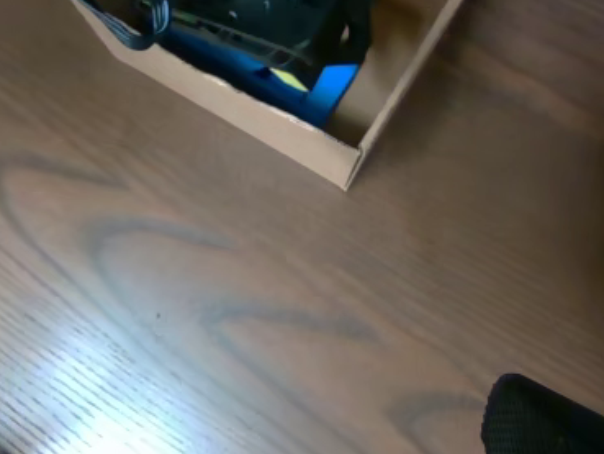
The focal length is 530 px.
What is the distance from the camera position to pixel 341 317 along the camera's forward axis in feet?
1.155

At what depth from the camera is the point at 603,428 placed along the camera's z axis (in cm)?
8.0

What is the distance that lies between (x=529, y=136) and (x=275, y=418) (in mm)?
247

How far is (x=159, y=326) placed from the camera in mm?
349

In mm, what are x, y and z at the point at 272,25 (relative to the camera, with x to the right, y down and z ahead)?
(-10, -66, 175)

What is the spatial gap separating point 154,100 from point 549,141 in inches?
10.49

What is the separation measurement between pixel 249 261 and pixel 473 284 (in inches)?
5.68

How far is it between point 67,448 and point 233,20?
30.1cm

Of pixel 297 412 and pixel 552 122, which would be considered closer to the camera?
pixel 297 412

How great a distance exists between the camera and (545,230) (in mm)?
361

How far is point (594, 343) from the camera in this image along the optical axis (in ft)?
1.156

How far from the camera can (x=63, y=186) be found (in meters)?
0.359

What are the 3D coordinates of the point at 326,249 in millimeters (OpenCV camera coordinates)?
(15, 15, 357)

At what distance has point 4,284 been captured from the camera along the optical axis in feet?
1.148

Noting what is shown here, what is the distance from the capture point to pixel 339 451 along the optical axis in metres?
0.341

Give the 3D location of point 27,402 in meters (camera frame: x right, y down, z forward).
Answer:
(-0.187, 0.120, 0.340)

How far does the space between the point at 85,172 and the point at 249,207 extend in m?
0.120

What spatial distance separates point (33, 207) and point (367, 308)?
9.53 inches

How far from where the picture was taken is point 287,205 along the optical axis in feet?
1.183
